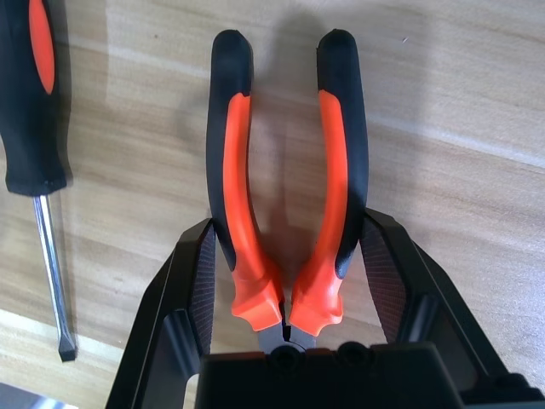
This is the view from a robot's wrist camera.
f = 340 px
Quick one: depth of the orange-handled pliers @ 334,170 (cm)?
In this image, the depth of the orange-handled pliers @ 334,170 is roughly 11.2 centimeters.
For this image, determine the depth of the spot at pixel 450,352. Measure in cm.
The spot at pixel 450,352 has a depth from the camera of 7.4 centimeters.
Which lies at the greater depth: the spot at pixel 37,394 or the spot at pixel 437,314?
Looking at the spot at pixel 37,394 and the spot at pixel 437,314, the one further back is the spot at pixel 37,394.
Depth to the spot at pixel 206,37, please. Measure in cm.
The distance between the lens and the spot at pixel 206,37 is 11.7 centimeters.
